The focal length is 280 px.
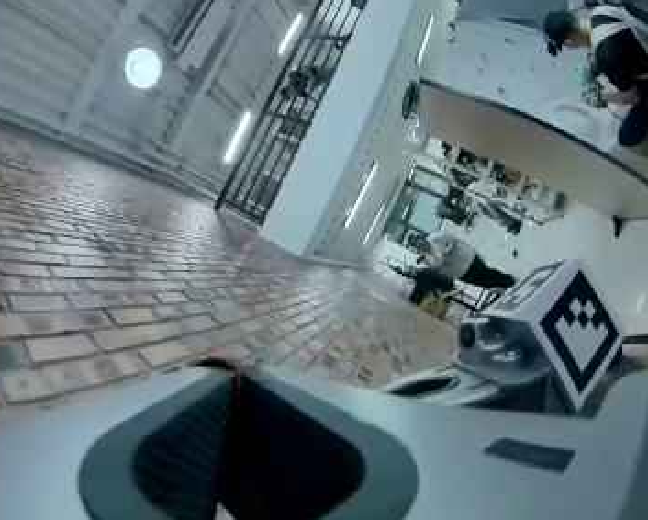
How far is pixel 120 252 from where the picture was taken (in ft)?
2.394

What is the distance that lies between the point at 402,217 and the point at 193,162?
522.2 centimetres

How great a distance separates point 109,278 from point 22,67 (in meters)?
3.918

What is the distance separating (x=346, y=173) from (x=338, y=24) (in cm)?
279.9

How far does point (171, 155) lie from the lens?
4.346 meters

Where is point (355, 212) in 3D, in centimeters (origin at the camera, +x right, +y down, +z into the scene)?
(53.3, -78.5, 469.0)

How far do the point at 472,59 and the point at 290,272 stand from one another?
2.613 m

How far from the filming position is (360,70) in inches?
126.34

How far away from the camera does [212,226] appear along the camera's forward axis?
2.117 m

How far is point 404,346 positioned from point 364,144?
2.720 m

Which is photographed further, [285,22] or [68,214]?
[285,22]

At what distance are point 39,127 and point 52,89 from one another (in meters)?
0.600

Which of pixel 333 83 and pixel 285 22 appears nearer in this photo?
pixel 333 83

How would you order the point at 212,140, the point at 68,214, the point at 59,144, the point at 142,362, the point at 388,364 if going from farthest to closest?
the point at 212,140
the point at 59,144
the point at 388,364
the point at 68,214
the point at 142,362

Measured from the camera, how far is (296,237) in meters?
3.339

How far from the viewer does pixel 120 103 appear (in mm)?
3064

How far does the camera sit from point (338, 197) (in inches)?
139.99

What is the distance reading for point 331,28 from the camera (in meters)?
3.740

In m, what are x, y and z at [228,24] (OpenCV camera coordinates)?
(-1.570, -4.570, 4.021)

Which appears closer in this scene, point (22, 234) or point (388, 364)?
point (22, 234)

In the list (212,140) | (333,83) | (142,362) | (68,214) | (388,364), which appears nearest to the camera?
(142,362)

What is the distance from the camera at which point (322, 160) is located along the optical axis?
328.6 cm

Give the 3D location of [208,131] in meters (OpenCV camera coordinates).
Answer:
(-2.238, -2.611, 4.852)
